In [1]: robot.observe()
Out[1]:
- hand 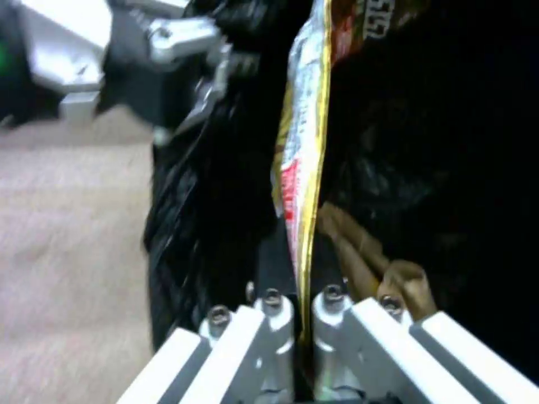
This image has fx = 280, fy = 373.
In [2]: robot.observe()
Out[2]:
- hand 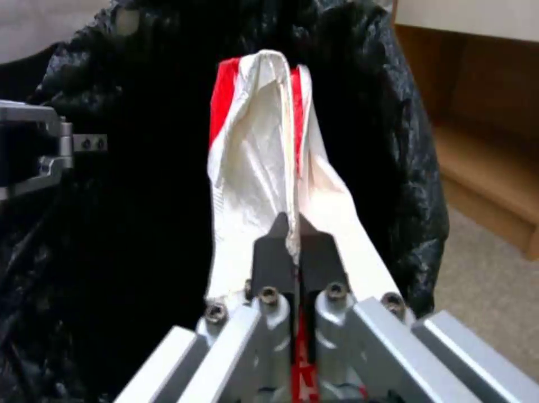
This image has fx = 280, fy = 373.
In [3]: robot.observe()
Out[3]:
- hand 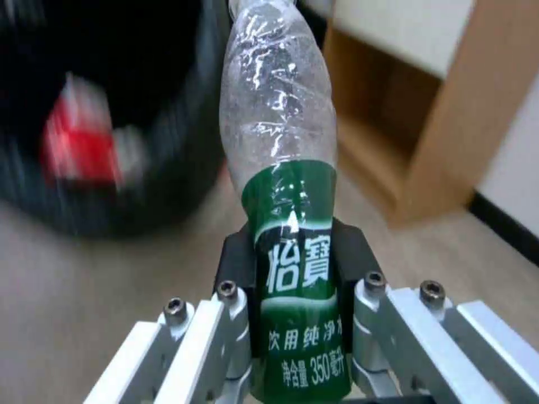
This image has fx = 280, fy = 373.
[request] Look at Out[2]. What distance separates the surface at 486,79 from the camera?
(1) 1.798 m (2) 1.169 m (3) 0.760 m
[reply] (3) 0.760 m
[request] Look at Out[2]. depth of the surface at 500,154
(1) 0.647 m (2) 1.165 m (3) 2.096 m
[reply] (1) 0.647 m
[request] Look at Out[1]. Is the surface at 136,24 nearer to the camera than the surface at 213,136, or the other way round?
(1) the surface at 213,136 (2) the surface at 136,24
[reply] (2) the surface at 136,24
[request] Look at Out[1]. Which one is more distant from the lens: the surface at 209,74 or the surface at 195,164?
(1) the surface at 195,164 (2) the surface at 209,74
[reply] (1) the surface at 195,164
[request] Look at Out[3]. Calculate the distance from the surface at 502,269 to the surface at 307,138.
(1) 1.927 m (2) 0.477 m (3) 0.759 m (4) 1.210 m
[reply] (3) 0.759 m
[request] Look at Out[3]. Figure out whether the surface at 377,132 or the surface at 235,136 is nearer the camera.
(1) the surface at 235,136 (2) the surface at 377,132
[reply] (1) the surface at 235,136
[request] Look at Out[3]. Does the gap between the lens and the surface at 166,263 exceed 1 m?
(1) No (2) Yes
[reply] (1) No
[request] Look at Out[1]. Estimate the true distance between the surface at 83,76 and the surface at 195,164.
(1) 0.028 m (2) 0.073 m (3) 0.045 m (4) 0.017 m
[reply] (2) 0.073 m
